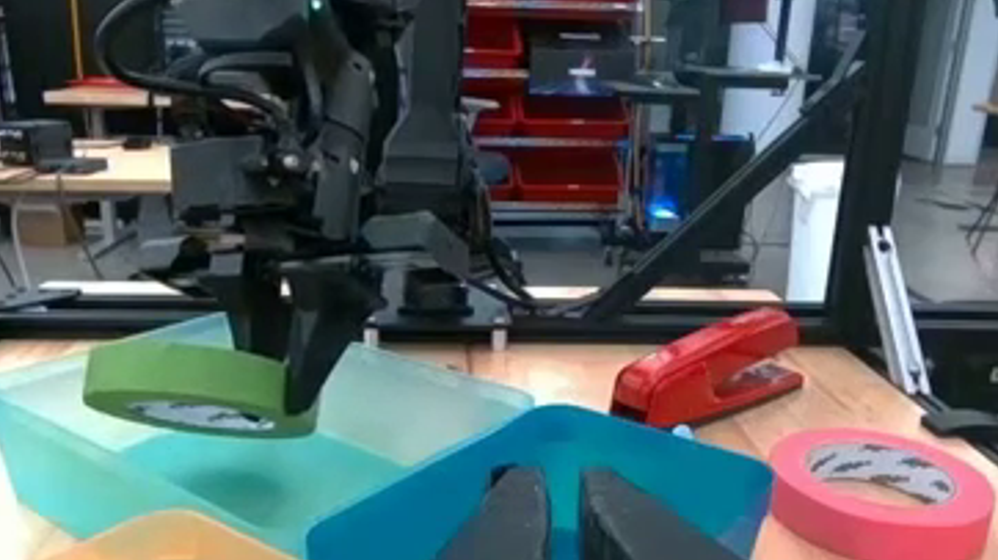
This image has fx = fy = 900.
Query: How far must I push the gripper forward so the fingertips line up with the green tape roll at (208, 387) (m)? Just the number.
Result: 0.290
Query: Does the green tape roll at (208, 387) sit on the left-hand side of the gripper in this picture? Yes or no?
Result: Yes
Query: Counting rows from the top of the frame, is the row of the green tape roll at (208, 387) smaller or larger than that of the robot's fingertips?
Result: Smaller
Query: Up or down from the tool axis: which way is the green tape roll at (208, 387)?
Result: down
